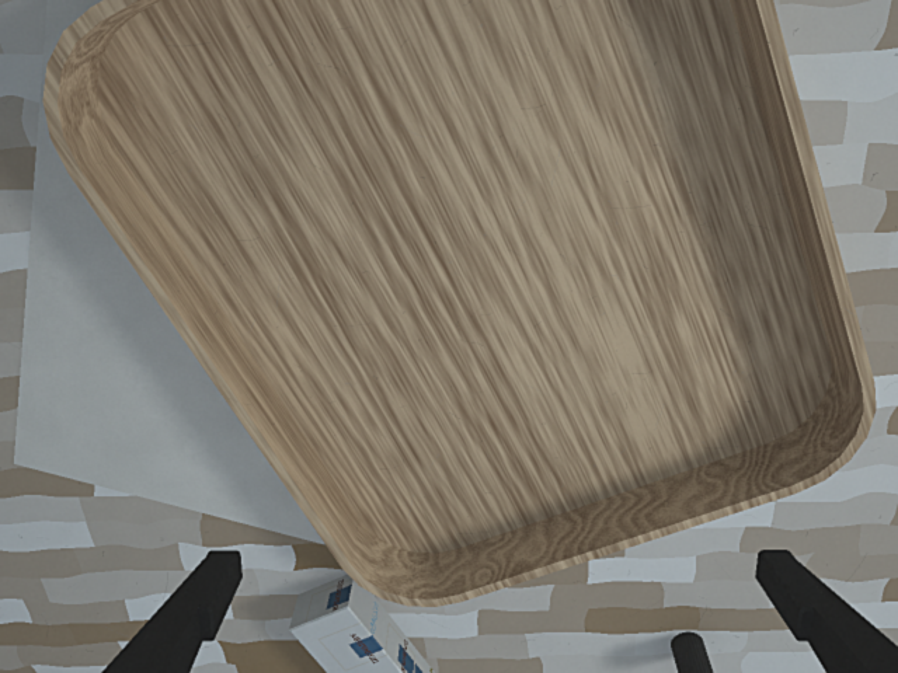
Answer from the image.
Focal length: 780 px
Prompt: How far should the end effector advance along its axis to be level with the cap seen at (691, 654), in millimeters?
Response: ~224 mm

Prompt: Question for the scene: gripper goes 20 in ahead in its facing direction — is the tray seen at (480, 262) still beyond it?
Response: Nope

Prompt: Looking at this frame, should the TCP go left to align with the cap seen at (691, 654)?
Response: Nope

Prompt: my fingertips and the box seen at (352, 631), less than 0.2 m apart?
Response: Nope

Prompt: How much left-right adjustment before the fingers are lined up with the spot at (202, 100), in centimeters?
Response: 11.1 cm left

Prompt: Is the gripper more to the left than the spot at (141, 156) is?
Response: Nope

